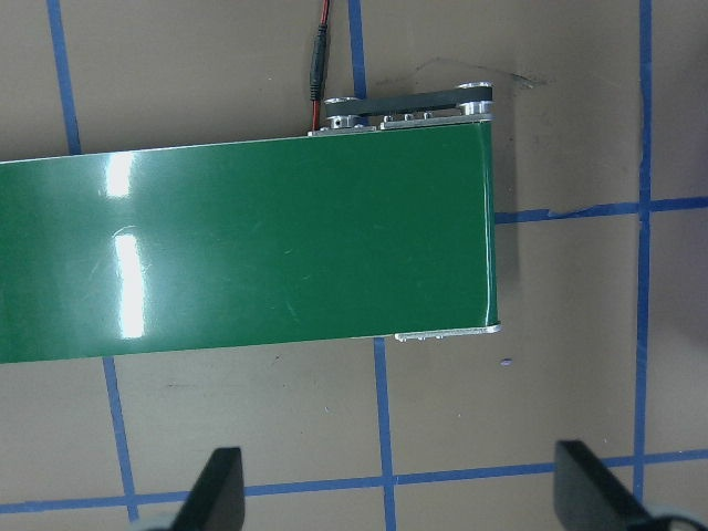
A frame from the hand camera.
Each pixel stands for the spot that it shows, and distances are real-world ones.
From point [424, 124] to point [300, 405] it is 0.272 m.
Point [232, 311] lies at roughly 0.388 m from the camera.
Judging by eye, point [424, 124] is 0.363 m from the camera.
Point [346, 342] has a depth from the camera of 0.458 m.
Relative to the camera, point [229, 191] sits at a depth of 0.375 m.
